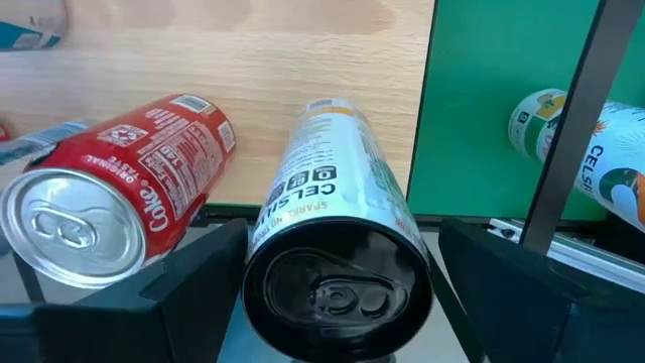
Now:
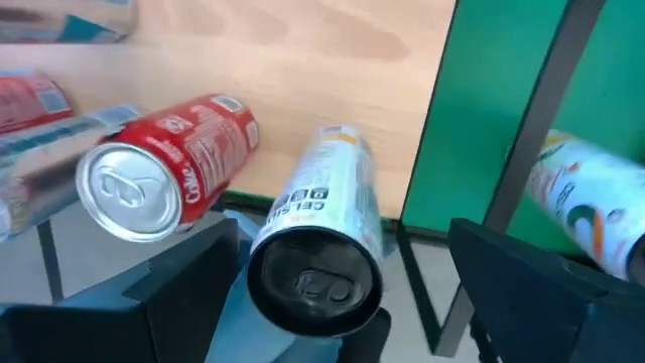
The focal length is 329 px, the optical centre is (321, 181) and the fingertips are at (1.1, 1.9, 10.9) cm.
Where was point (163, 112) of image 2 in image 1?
[109, 122]
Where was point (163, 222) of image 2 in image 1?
[126, 259]
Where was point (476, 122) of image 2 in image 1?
[475, 93]
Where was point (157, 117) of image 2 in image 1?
[100, 129]
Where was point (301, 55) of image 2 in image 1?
[271, 37]
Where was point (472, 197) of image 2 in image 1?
[478, 175]
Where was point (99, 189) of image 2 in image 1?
[33, 230]
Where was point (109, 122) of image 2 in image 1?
[47, 143]
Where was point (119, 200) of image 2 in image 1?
[62, 240]
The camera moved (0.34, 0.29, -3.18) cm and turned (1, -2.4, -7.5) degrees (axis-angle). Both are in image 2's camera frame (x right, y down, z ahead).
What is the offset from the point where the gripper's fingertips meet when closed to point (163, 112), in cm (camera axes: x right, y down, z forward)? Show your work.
Match in image 1: (109, 122)
Lens distortion: small
Corrected for the turn = (109, 122) rotated by (-1, 2.4, 7.5) degrees = (137, 104)
Parallax in x = 137 − 163 = -26 px
Pixels from centre = 137 − 321 = -184 px
Depth = (focal length × move right − pixels from centre × move ahead) / parallax = (329 × 0.34 − (-184) × (-3.18)) / (-26) = (111.86 − 585.12) / (-26) = -473.26 / (-26) = 18.2 cm
Right of the camera = (x − centre x) × depth / focal length = (163 − 321) × 18.2 / 329 = -8.7 cm
Down from the camera = (y − centre y) × depth / focal length = (112 − 181) × 18.2 / 329 = -3.8 cm
Offset = (right, down, depth) − fingertips = (-8.7, -3.8, 18.2) − (1.1, 1.9, 10.9) = (-9.8, -5.7, 7.3) cm
Between the fingers? no
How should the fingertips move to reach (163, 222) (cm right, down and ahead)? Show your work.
Match in image 1: (126, 259)
Lens distortion: small
Corrected for the turn = (126, 259) rotated by (-1, 2.4, 7.5) degrees = (135, 238)
Parallax in x = 135 − 163 = -28 px
Pixels from centre = 135 − 321 = -186 px
Depth = (focal length × move right − pixels from centre × move ahead) / parallax = (329 × 0.34 − (-186) × (-3.18)) / (-28) = (111.86 − 591.48) / (-28) = -479.62 / (-28) = 17.1 cm
Right of the camera = (x − centre x) × depth / focal length = (163 − 321) × 17.1 / 329 = -8.2 cm
Down from the camera = (y − centre y) × depth / focal length = (222 − 181) × 17.1 / 329 = 2.1 cm
Offset = (right, down, depth) − fingertips = (-8.2, 2.1, 17.1) − (1.1, 1.9, 10.9) = (-9.3, 0.2, 6.2) cm
Between the fingers? no
